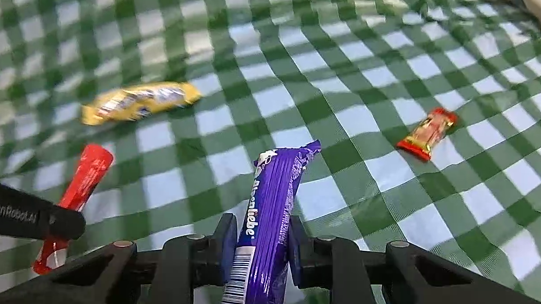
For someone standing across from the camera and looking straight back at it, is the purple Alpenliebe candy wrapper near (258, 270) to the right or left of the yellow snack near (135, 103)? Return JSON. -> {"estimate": "left"}
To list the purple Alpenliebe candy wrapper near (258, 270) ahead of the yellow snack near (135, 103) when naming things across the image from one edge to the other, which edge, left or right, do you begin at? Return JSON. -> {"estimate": "right"}
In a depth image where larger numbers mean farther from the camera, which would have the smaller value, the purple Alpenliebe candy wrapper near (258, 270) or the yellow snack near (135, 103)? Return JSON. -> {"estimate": "the purple Alpenliebe candy wrapper"}
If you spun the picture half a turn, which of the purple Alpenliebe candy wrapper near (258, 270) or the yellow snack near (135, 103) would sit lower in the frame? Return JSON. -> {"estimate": "the yellow snack"}
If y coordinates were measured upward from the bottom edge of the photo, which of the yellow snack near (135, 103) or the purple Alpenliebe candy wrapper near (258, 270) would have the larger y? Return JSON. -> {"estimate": "the yellow snack"}
